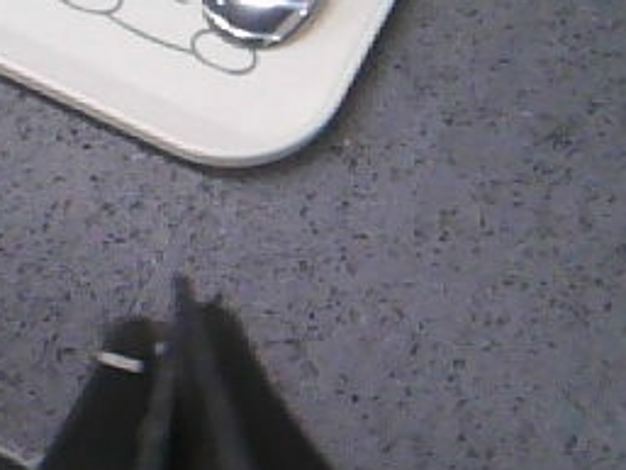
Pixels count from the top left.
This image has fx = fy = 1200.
### Could you check which is nearer to the camera, the surface at (186, 434) or the surface at (249, 113)?
The surface at (186, 434).

### Of the surface at (230, 54) and the surface at (110, 456), which one is farther from the camera?
The surface at (230, 54).

### Would you say the surface at (481, 101) sits under 30 centimeters away from the camera? Answer yes or no.
No.

### How far from the camera would you say the surface at (115, 81) is in cm? No need to be exact.
Approximately 34 centimeters.

### The surface at (110, 456) from the surface at (481, 101), distance in cm? No need to be exact.
Approximately 28 centimeters.

### how far is the surface at (186, 434) from the surface at (249, 113) in real life
Answer in cm. No need to be exact.
Approximately 26 centimeters.

